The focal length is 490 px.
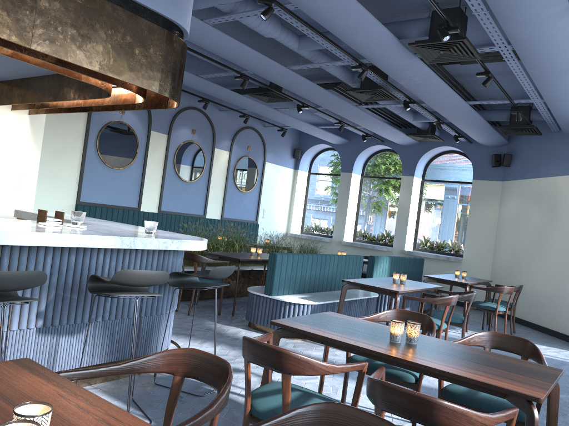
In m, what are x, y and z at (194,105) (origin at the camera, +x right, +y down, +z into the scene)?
(-1.84, -2.20, 10.07)

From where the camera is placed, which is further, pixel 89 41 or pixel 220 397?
pixel 89 41

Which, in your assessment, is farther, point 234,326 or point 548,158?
point 548,158

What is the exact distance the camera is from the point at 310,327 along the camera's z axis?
2.85m

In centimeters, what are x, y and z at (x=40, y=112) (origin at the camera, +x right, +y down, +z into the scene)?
(-282, -117, 571)

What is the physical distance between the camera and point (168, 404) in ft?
6.44

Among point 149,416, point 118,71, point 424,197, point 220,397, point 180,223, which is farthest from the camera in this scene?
point 424,197

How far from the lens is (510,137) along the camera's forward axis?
999 centimetres

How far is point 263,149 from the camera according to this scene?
1199 cm

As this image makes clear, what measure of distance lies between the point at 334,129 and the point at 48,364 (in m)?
10.2

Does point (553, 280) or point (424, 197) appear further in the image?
point (424, 197)

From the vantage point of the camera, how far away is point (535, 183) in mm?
9038

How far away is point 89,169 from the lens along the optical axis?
8334 millimetres

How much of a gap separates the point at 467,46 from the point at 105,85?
11.9 feet

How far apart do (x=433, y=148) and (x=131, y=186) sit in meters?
6.48

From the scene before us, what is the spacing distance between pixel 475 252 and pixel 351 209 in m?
3.20

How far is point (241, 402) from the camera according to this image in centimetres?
356

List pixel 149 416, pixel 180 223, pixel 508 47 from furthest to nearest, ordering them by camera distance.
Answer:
pixel 180 223 → pixel 508 47 → pixel 149 416

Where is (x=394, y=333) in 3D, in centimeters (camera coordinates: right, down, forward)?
(61, 67, 273)

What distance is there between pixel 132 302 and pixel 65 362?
61cm

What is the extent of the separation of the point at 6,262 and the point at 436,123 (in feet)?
24.5

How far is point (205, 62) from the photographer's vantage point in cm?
863

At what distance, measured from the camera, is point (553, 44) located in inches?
189
